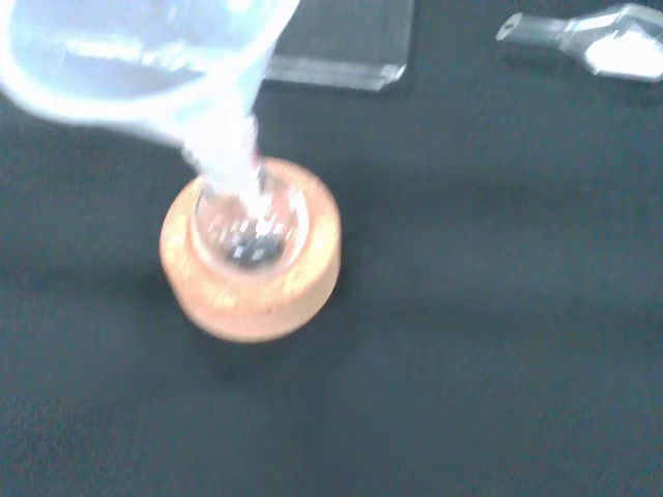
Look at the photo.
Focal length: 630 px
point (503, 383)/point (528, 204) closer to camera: Point (503, 383).
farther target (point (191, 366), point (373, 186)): Point (373, 186).
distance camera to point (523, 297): 11.3 inches.
